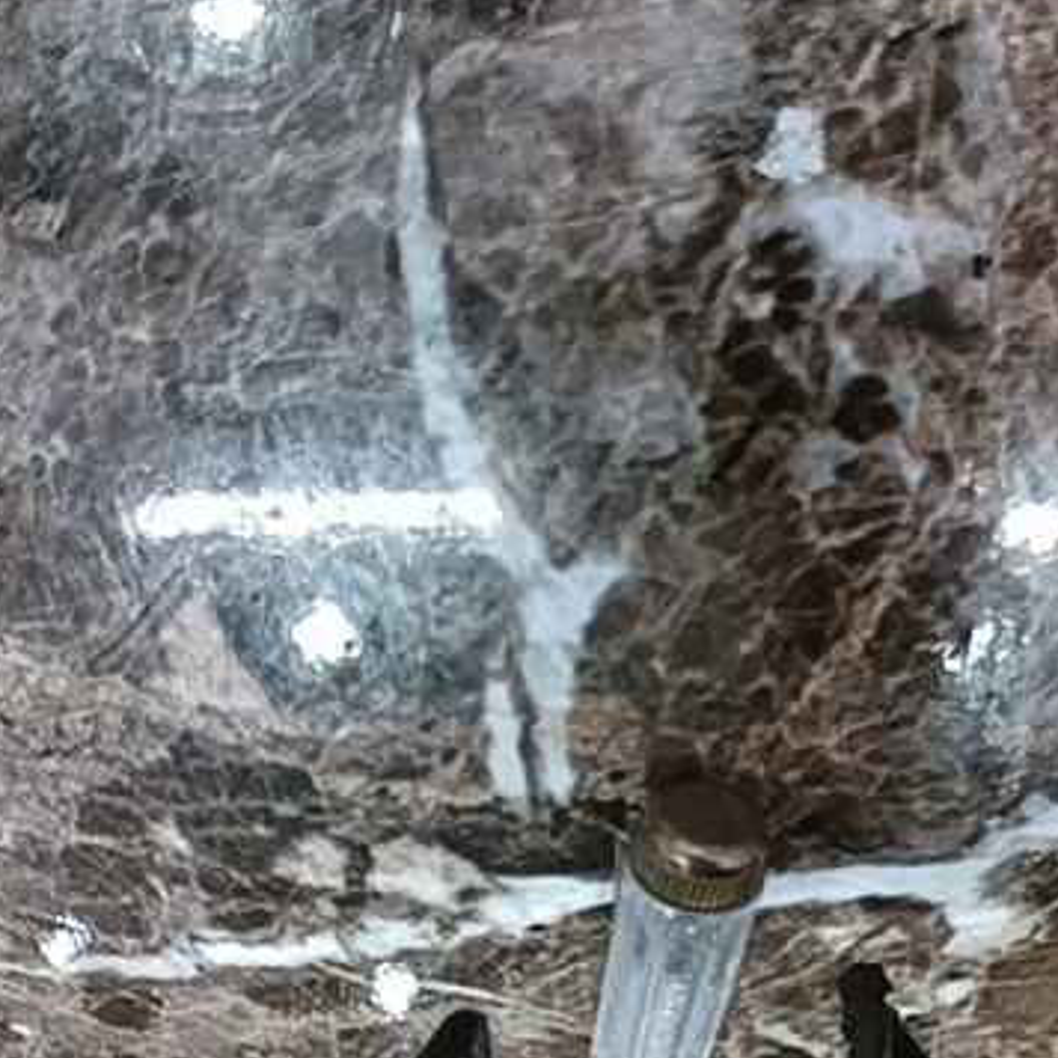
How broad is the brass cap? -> About 1.3 cm across.
